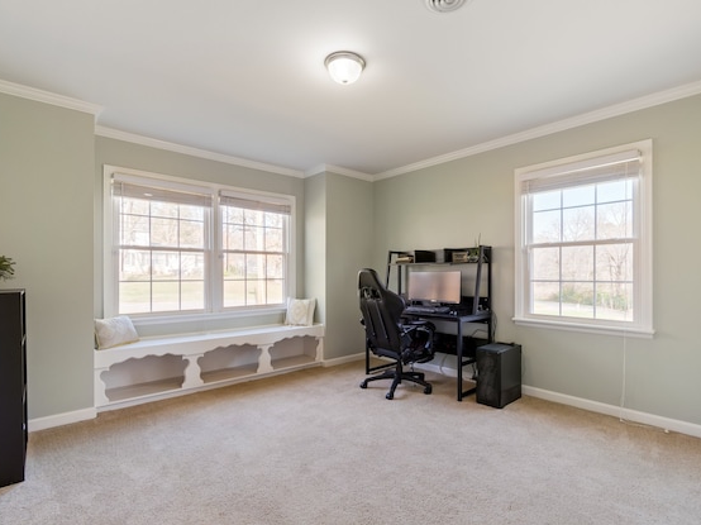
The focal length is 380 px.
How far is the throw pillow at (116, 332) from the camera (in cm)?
334.7
